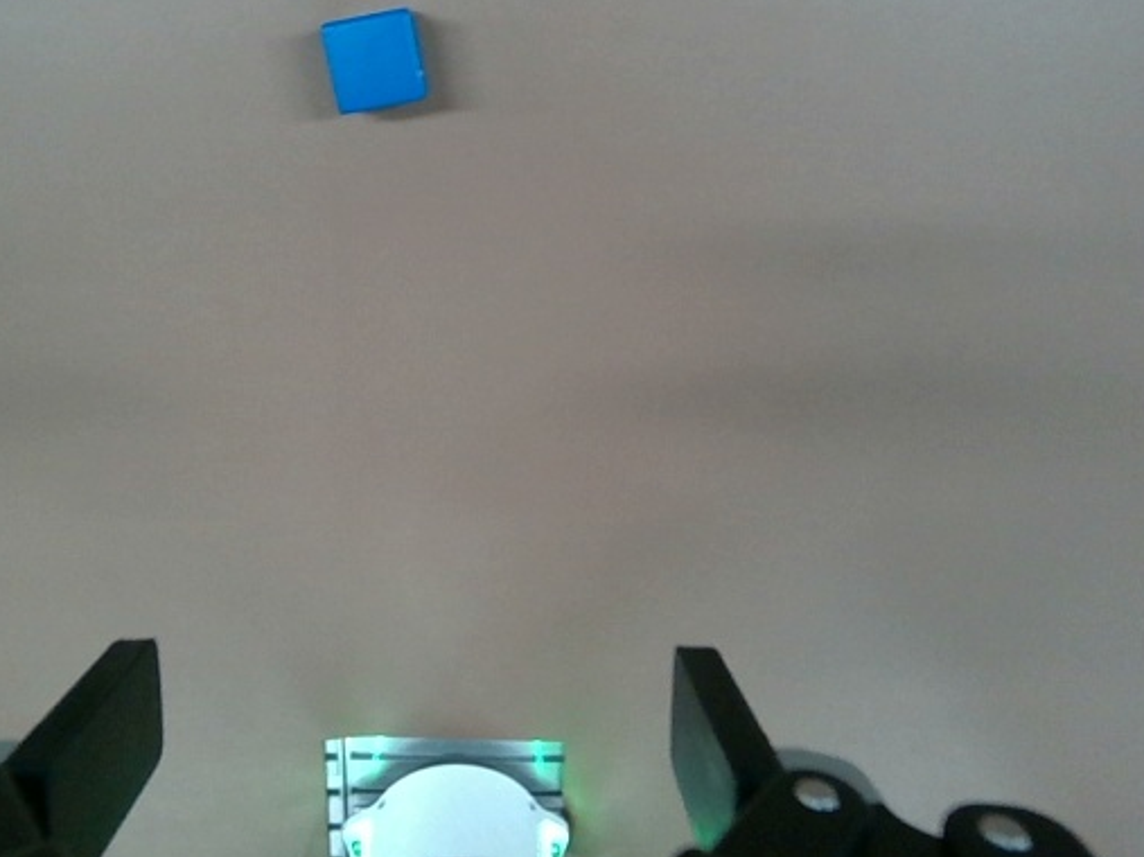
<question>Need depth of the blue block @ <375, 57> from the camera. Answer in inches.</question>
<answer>18.9 inches</answer>
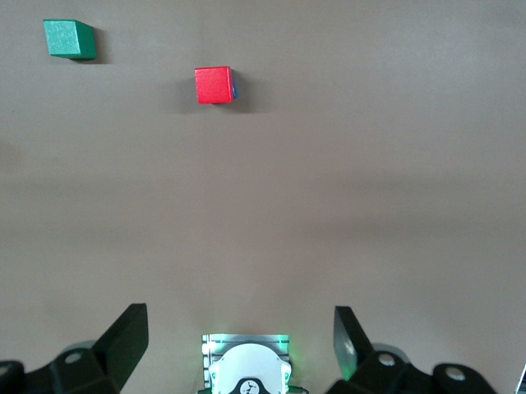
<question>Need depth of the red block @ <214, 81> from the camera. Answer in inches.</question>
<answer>18.1 inches</answer>
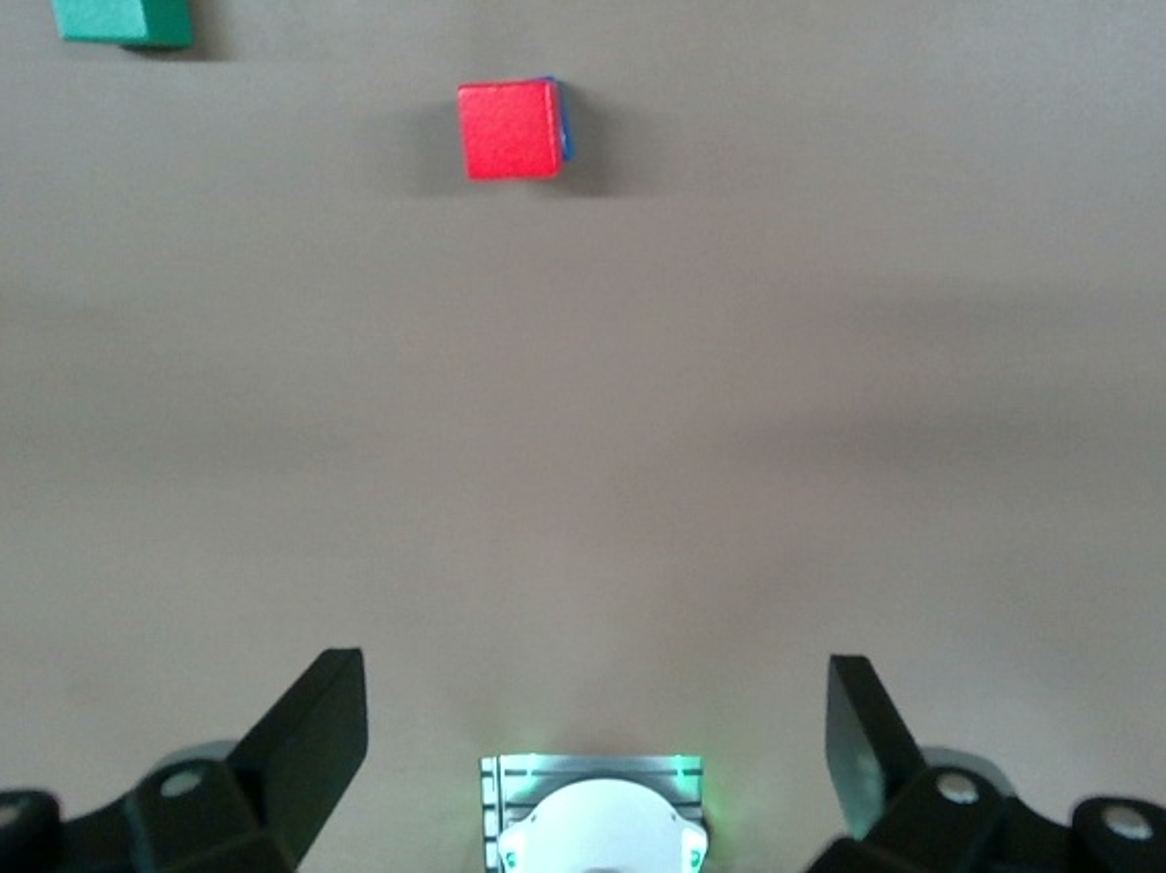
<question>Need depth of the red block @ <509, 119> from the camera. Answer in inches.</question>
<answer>16.6 inches</answer>
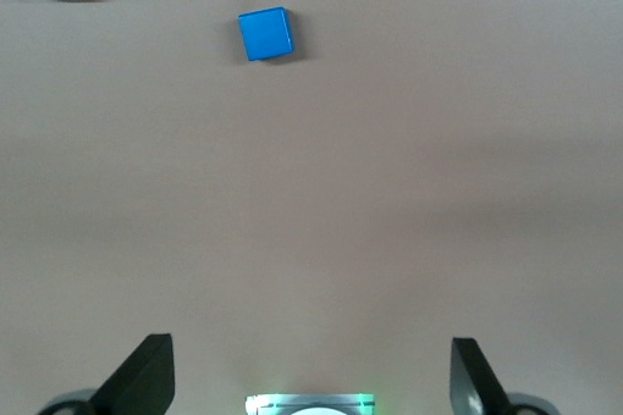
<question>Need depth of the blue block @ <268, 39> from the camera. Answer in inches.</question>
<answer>20.2 inches</answer>
